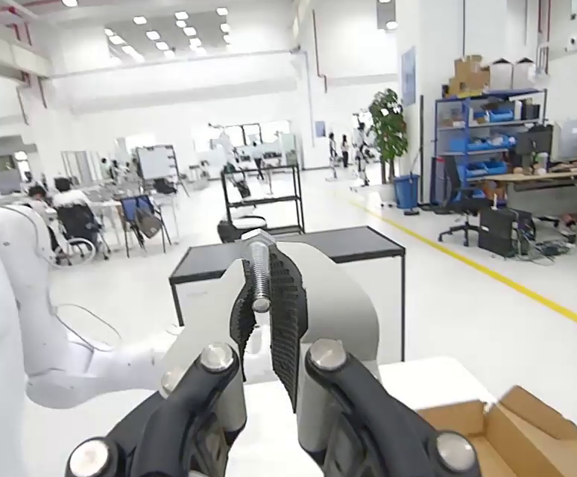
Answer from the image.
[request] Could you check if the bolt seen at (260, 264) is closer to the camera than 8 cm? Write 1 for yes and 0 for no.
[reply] 0
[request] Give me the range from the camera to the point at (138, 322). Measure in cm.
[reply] 275.3 cm
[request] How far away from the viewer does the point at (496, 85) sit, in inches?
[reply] 167.1 in
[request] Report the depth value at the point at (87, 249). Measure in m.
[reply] 4.696 m
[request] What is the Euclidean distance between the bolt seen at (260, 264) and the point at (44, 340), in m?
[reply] 0.562 m
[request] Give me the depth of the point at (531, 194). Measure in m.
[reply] 3.755 m
